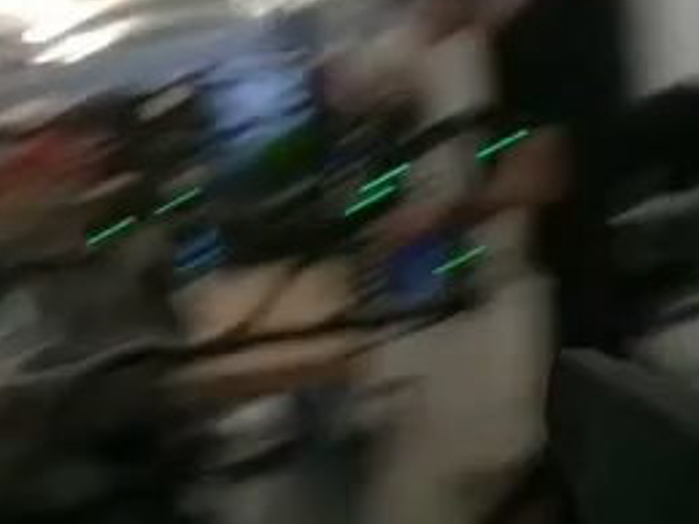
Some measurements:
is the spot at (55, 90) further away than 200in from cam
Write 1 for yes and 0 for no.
0

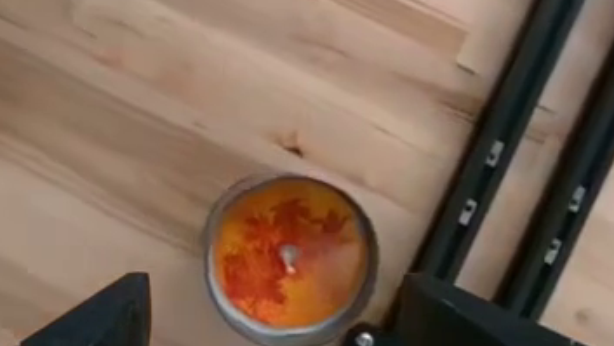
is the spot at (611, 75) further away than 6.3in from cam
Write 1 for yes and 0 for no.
1

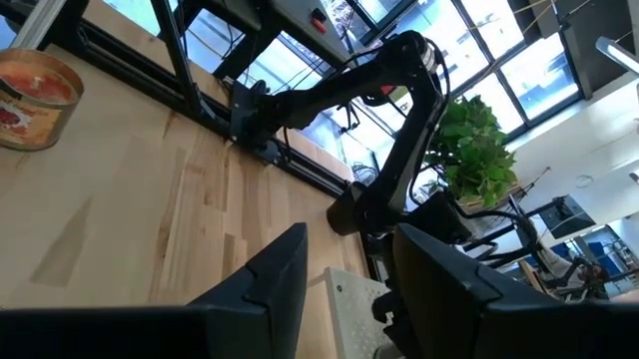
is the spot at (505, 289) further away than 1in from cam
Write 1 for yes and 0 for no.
1

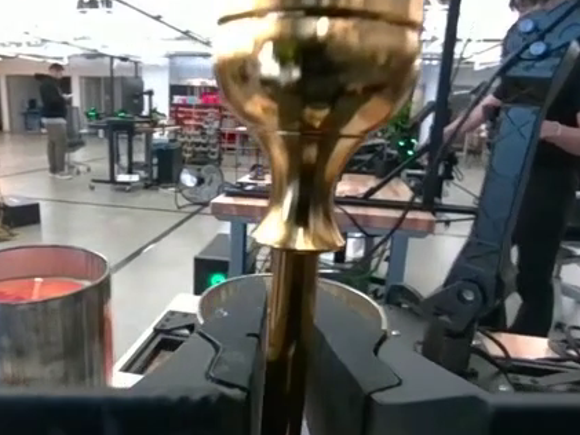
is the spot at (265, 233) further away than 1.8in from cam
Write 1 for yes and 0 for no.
1

